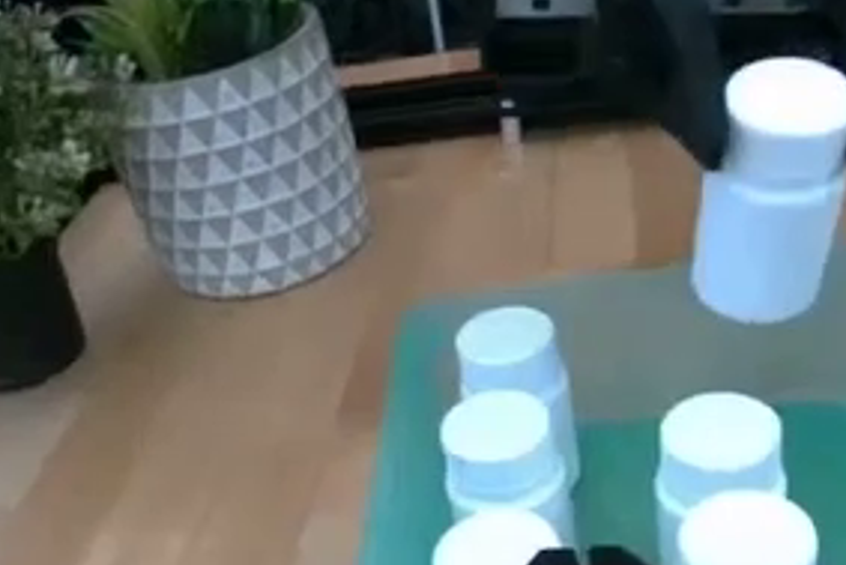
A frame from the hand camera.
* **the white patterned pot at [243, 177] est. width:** 0.122 metres
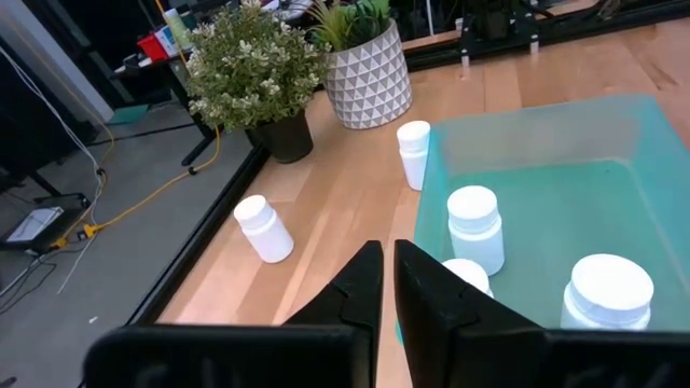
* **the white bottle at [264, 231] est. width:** 0.039 metres
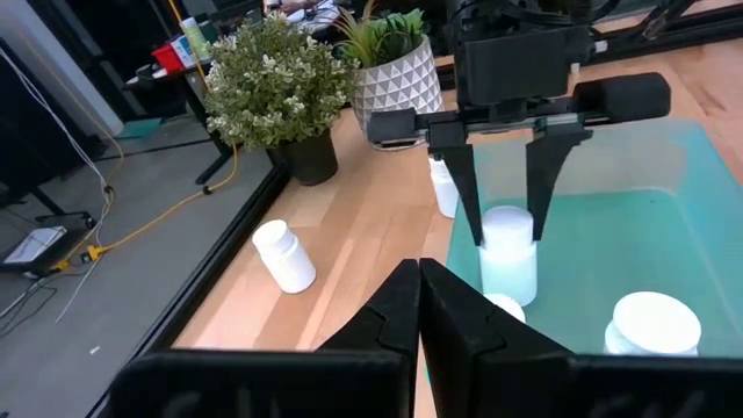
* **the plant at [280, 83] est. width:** 0.162 metres
